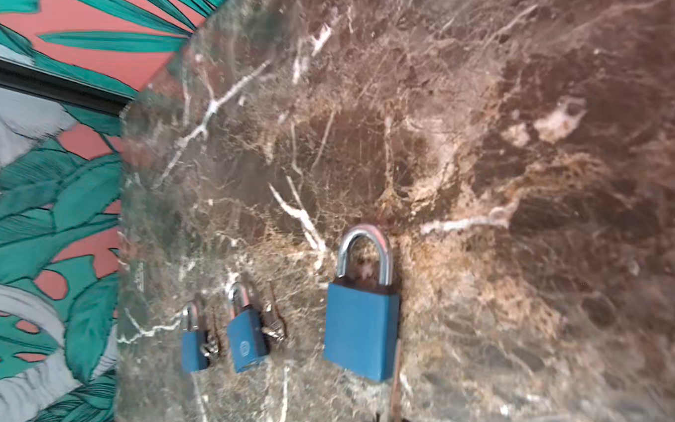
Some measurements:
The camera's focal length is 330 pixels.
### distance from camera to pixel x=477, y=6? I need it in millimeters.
147 mm

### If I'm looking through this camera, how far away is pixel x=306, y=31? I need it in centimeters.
24.2 cm

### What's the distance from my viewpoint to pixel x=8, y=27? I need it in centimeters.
49.0 cm

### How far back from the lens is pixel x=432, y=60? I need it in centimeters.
16.2 cm

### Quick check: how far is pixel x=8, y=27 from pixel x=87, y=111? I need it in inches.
6.5 in

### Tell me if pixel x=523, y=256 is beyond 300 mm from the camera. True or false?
false

